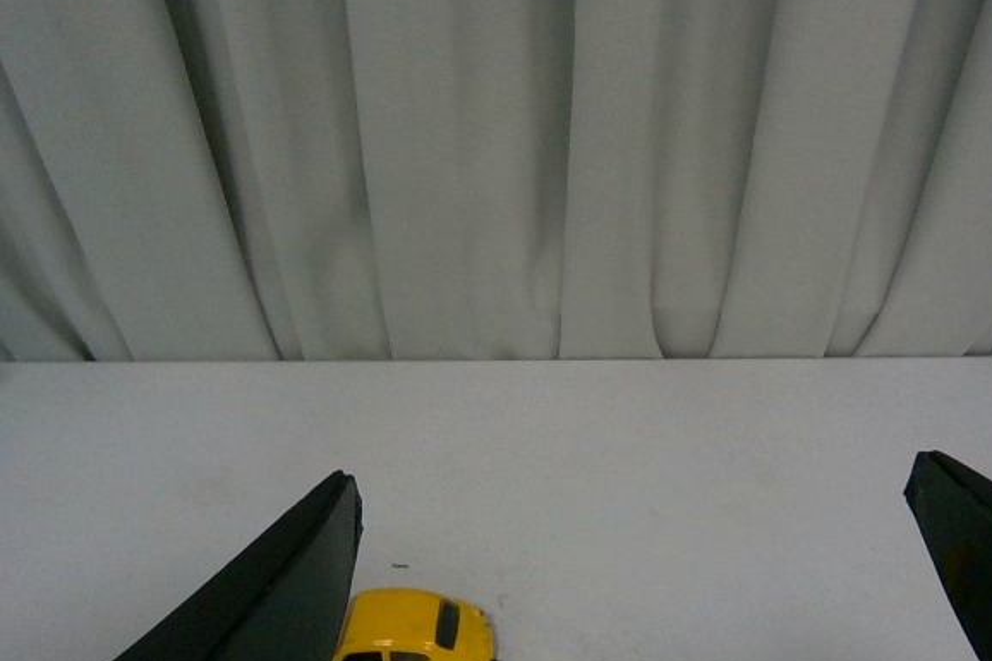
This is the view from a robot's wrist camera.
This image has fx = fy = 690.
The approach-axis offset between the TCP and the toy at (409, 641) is 129 millimeters.
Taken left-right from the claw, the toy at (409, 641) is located 76 millimeters left.
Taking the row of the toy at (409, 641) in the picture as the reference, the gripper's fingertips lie above it.
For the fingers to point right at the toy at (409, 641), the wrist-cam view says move down.
